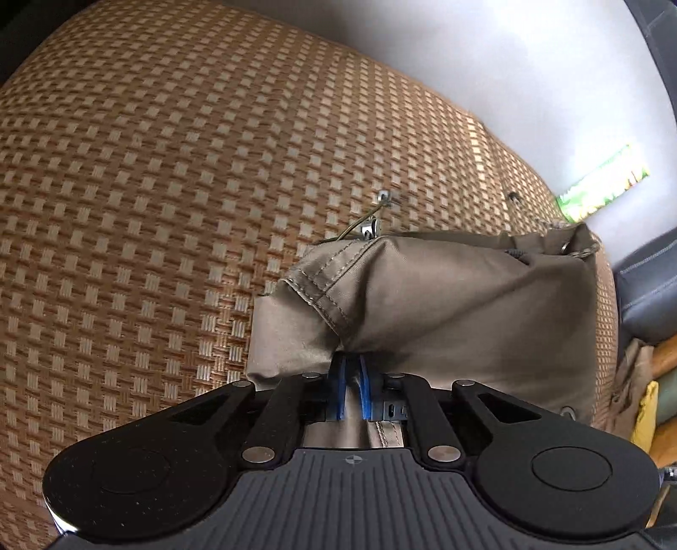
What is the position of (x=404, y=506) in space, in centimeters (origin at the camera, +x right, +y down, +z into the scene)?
(1.0, 3.8, 4.5)

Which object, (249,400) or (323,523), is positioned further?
(249,400)

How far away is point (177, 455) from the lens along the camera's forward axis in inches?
2.15

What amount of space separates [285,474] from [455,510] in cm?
3.3

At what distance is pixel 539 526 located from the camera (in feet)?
0.114

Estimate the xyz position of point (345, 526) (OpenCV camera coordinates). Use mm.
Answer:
(0, 39, 41)

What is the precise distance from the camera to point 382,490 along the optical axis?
1.96 inches

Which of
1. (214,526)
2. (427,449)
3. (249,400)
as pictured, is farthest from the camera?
(249,400)

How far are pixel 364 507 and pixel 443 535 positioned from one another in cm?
1.5

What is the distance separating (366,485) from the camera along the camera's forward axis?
0.168 feet

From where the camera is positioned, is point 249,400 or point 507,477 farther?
point 249,400

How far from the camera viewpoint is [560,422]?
0.203ft

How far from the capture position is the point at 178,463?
52mm

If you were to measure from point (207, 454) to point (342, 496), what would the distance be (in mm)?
30

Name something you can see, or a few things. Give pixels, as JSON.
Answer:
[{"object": "khaki garment", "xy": [457, 305]}, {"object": "white wall", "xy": [508, 85]}, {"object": "woven mat", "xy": [169, 191]}]

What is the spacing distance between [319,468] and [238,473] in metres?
0.017

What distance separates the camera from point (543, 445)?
0.182 ft

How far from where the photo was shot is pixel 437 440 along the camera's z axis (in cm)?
6.4
